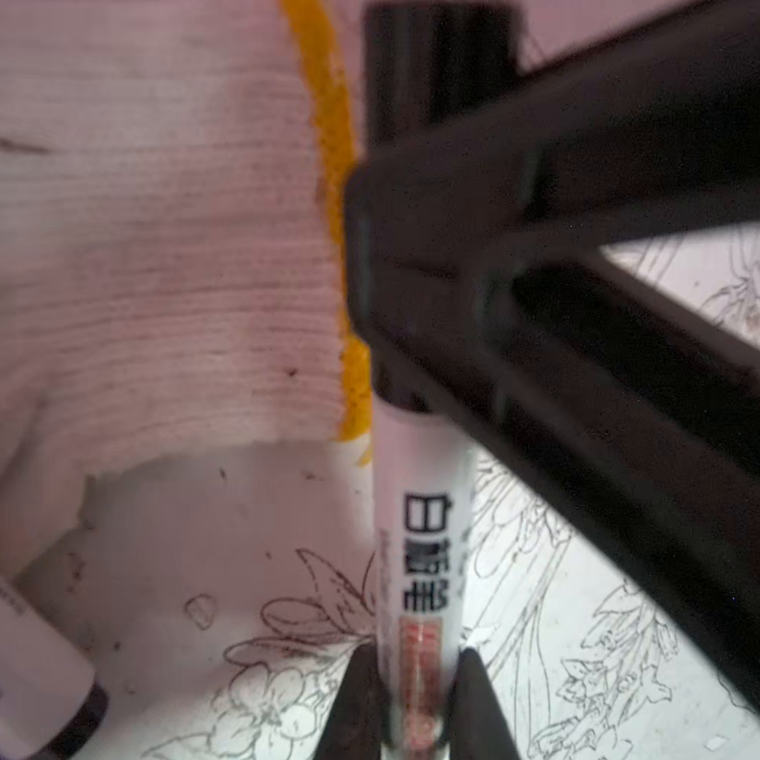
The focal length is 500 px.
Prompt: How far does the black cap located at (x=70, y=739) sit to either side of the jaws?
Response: 51 mm to the left

